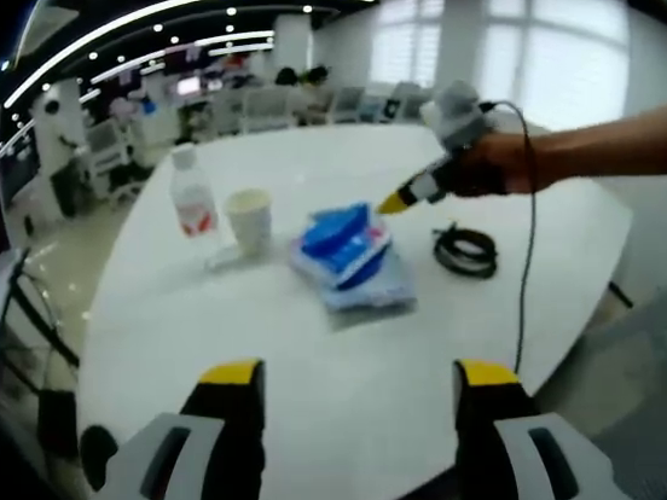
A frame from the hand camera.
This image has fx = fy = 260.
Let me know the depth of the surface at (531, 364). I need it in meters.

0.216 m

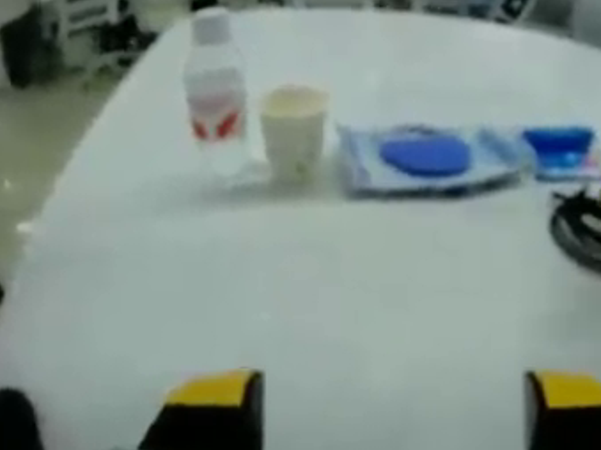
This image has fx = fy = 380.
Let me know the depth of the surface at (507, 349). I need it in meters.

0.239 m

